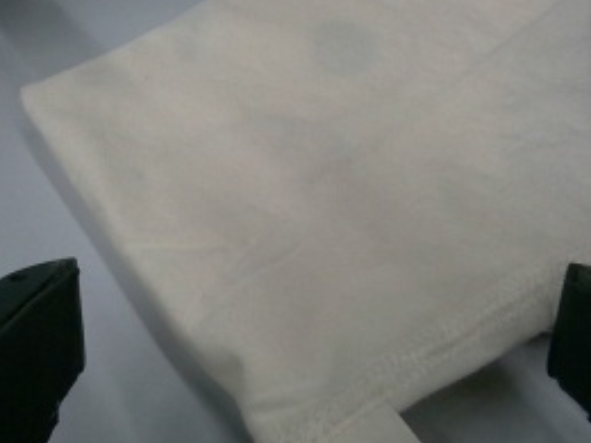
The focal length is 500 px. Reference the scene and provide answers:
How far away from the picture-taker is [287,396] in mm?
88

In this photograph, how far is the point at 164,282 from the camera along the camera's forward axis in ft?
0.353

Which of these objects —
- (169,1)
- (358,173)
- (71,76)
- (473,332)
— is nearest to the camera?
(473,332)

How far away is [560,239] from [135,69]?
0.410 feet

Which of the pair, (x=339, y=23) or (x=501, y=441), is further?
(x=339, y=23)

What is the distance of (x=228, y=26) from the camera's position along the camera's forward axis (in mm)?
161

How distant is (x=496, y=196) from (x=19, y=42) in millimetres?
167

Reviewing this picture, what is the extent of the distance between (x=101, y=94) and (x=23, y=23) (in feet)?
0.216

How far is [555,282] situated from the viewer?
0.327 feet

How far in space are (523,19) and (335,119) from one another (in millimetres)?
66

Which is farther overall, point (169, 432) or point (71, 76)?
point (71, 76)

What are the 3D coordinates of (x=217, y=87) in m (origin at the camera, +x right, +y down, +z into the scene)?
(-0.024, -0.040, 0.147)

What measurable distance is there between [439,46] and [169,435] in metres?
0.129

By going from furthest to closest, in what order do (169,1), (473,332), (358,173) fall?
(169,1) → (358,173) → (473,332)

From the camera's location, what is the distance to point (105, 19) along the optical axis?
0.580 feet

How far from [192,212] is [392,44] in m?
0.081

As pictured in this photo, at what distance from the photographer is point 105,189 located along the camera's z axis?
123 millimetres

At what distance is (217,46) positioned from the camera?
0.514 feet

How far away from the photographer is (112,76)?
150 millimetres

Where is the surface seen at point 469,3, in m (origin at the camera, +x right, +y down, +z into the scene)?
(0.054, -0.068, 0.159)

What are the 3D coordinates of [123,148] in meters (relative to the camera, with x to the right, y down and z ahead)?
(-0.047, -0.020, 0.132)

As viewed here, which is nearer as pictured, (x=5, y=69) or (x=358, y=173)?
(x=358, y=173)

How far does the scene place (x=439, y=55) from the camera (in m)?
0.148
